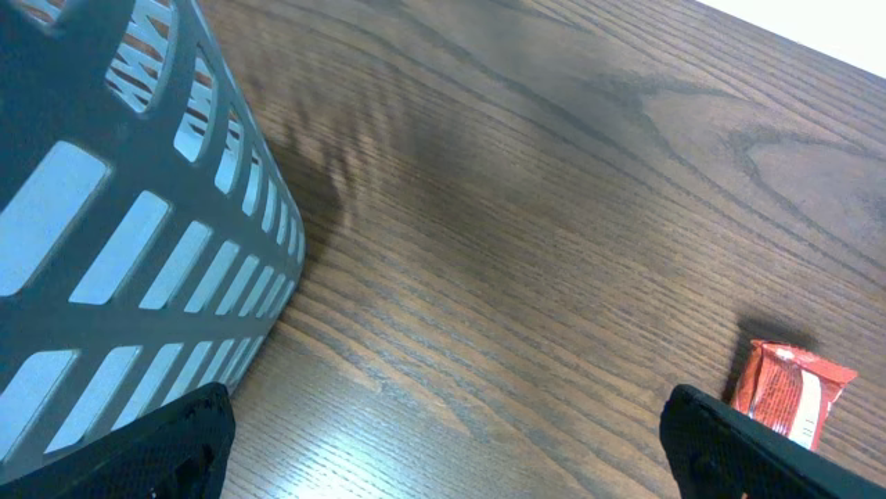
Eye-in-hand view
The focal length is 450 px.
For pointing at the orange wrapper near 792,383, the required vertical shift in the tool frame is down.
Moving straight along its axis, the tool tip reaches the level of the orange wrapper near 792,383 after 0.117m.
